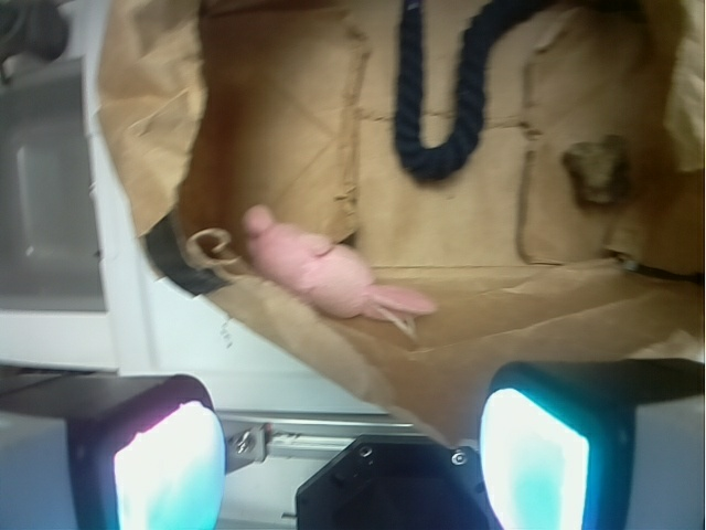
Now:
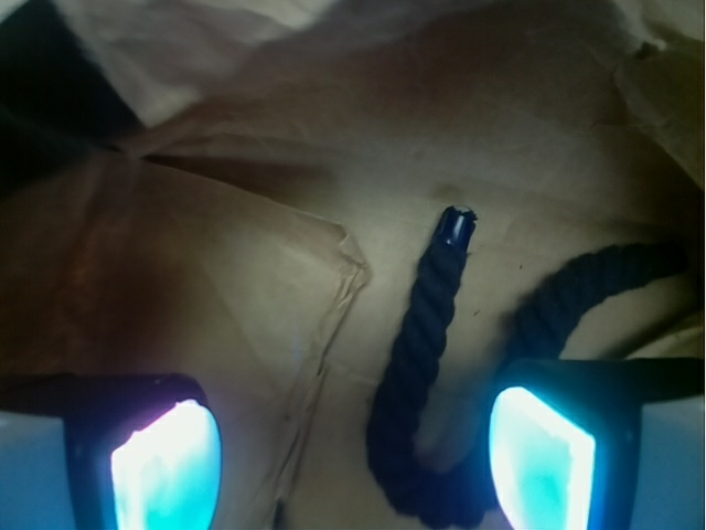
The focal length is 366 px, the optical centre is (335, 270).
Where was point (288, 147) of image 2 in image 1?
out of view
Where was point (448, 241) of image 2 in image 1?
[409, 7]
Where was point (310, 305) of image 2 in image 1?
[338, 74]
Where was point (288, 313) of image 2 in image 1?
[326, 83]
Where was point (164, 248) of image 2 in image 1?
[239, 69]
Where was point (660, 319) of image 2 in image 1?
[558, 25]
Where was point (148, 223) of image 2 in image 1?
[224, 57]
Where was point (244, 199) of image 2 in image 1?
[280, 22]
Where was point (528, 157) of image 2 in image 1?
out of view
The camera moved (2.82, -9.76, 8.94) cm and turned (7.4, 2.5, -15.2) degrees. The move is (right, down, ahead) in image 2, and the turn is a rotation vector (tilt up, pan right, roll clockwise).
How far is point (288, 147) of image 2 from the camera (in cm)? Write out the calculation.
Same point in image 1: out of view, so can't triangulate
Depth by eye ~ 13.1 cm
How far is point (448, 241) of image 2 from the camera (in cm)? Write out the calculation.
Same point in image 1: (409, 7)
Lens distortion: too large to triangulate
Depth by eye ~ 12.9 cm
